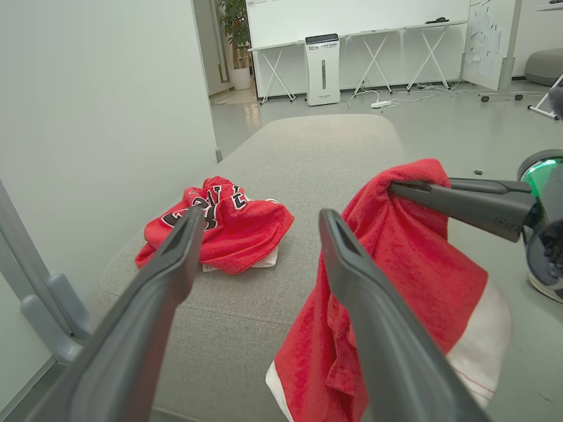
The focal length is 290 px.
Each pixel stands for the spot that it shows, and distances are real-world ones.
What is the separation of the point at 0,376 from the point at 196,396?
16.22 inches

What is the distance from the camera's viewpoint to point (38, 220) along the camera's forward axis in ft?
1.745

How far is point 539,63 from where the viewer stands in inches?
84.77

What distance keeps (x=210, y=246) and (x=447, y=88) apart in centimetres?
302.5

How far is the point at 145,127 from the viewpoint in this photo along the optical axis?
828 millimetres

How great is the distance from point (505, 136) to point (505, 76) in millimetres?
563

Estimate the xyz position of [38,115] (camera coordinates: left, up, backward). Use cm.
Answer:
(48.6, 19.2, -51.7)

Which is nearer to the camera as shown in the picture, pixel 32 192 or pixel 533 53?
pixel 32 192

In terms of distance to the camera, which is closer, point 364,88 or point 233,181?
point 233,181

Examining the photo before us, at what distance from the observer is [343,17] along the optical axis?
8.904 ft

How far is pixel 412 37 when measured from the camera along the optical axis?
251.8 centimetres

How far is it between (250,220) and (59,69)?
0.564 metres

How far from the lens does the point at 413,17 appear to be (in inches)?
97.76

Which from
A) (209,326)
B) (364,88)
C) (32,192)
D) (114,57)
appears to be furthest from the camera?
(364,88)

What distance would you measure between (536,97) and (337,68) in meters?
1.493

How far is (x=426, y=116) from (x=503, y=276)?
1587mm

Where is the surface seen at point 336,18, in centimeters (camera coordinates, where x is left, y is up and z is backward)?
(-53.9, 185.8, -274.9)

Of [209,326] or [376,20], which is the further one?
[376,20]

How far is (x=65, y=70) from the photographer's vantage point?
0.563m

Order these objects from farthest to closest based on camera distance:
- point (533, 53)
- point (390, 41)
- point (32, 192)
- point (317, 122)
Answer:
point (390, 41) → point (533, 53) → point (317, 122) → point (32, 192)

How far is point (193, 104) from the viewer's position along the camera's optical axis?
1.096 m

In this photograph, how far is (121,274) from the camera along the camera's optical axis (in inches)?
15.81

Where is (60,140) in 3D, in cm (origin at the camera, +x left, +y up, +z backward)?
(47.4, 15.1, -56.6)
